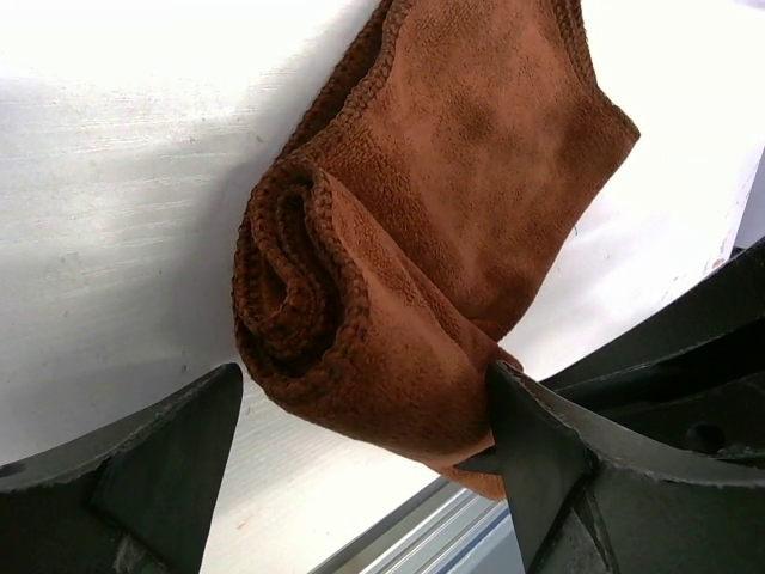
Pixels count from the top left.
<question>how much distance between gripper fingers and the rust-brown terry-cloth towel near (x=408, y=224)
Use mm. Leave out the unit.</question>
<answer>53</answer>
